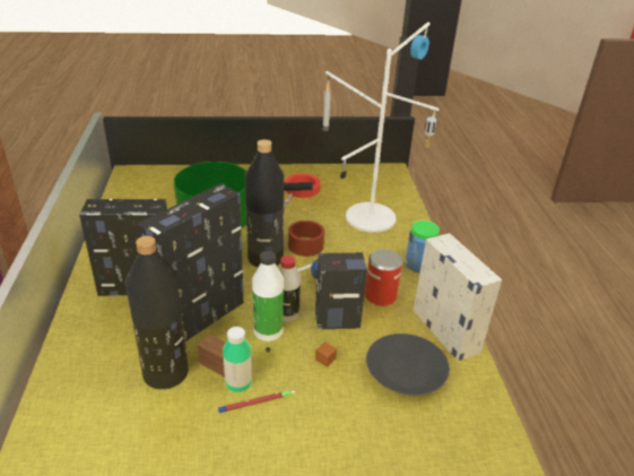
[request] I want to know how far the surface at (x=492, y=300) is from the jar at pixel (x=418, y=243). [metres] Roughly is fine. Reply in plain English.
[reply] Best guess: 0.3 m.
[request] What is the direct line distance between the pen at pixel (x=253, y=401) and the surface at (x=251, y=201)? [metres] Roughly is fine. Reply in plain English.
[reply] It comes to 0.5 m.
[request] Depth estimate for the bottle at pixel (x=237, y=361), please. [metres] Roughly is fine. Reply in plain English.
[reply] Roughly 1.1 m from the viewpoint.
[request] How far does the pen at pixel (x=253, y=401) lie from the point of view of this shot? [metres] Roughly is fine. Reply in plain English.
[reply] About 1.1 m.
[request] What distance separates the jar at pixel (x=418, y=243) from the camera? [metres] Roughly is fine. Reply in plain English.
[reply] It's roughly 1.4 m from the lens.
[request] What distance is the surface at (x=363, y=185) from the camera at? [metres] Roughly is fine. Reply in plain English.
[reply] The camera is 1.8 m from the surface at (x=363, y=185).
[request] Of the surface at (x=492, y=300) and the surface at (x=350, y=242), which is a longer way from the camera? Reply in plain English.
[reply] The more distant is the surface at (x=350, y=242).
